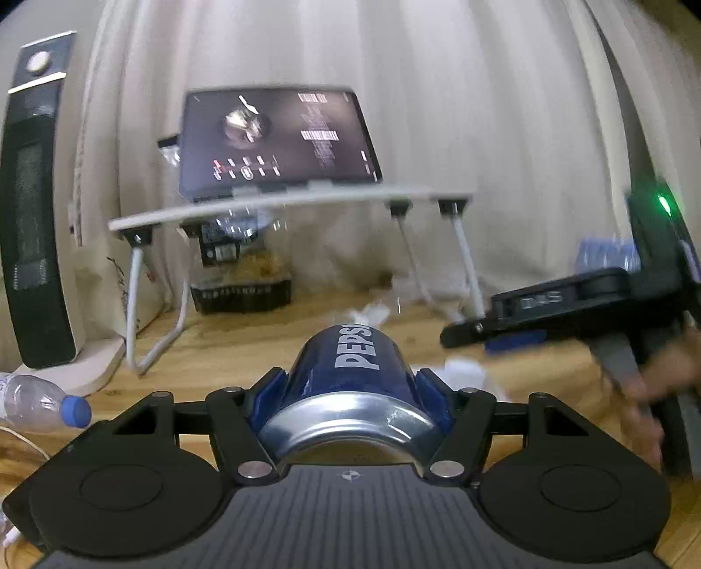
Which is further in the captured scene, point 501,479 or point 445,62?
point 445,62

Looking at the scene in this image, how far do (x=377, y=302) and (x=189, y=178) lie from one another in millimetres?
378

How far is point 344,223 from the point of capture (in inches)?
29.32

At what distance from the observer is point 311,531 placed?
0.04m

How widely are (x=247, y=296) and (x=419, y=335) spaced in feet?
1.25

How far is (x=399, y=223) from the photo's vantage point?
62.0cm

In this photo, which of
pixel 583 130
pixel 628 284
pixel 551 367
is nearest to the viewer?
pixel 628 284

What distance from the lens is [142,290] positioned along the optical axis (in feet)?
2.00

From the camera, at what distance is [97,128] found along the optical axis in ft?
1.74

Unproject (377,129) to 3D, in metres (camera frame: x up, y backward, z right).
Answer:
(0.376, -0.669, 0.060)

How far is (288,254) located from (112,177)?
49.3 cm

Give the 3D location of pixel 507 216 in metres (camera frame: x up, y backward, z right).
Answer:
(0.202, -0.745, 0.395)

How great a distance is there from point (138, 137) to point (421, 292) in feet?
2.44

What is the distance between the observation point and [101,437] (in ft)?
0.19

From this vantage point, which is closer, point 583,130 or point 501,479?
point 501,479

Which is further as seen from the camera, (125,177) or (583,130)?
(583,130)

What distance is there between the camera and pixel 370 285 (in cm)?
78.7

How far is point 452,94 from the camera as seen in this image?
0.66m

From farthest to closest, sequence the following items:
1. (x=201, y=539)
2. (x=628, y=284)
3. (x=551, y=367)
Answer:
(x=551, y=367) > (x=628, y=284) > (x=201, y=539)

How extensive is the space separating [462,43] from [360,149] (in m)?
0.60

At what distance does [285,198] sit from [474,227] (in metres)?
0.56

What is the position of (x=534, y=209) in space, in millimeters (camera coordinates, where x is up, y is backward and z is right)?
(228, -746, 485)

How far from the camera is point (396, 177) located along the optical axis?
0.70 m
